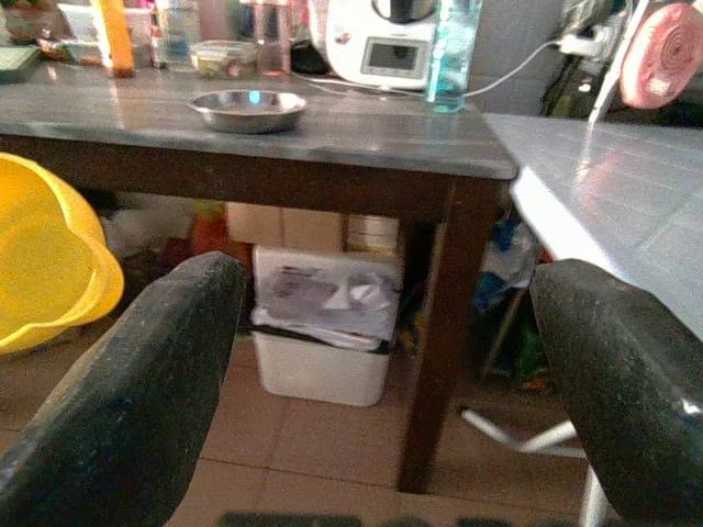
At what distance from the camera does point [69, 318] appear? No need to be exact. The camera is 196 mm from point [69, 318].
Point [651, 453] — depth? No need to be exact. Its depth is about 63 mm.
What distance separates point [480, 422] from the camera? No need to be exact. It's 1001 mm away.
